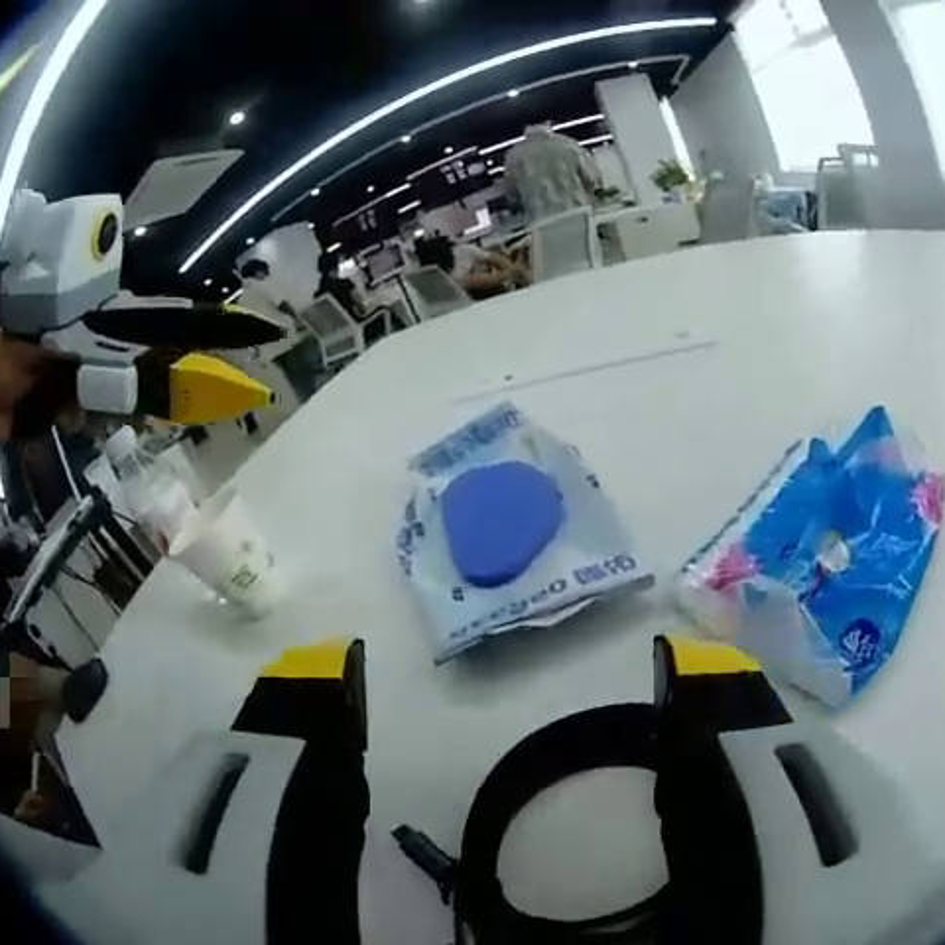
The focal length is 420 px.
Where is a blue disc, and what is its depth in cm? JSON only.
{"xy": [501, 522], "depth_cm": 24.5}
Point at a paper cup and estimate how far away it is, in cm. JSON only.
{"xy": [231, 558], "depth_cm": 23.9}
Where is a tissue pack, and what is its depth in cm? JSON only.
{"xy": [835, 552], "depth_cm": 12.4}
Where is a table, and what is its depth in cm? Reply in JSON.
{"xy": [697, 335], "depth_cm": 38.8}
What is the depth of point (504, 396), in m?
0.423
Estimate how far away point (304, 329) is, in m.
3.032
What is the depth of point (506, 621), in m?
0.169
